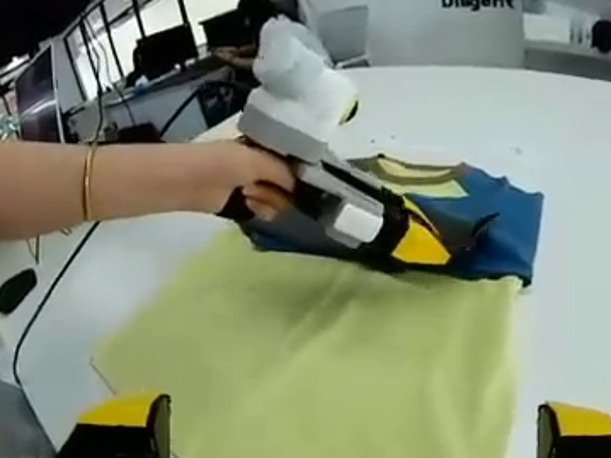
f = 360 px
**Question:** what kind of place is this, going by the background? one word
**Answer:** Office

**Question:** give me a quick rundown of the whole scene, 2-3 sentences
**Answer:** A shirt with a blue upper part and a yellow-green lower part is spread out on a white table. An arm with a gold-coloured bangle reaches in from the left, holding a grey and white handheld gripper with yellow and black tips over the shirt. Behind the table there are monitors, cables and what looks like an office area.

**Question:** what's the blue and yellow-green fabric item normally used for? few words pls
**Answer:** Wearing on the upper body

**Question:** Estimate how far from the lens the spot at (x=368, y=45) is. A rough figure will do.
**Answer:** Looking through the camera, the spot at (x=368, y=45) is about 199 centimeters away.

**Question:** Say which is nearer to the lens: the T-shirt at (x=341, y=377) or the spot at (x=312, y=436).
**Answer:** In this photo, of the T-shirt at (x=341, y=377) and the spot at (x=312, y=436), the one closer to the camera is the spot at (x=312, y=436).

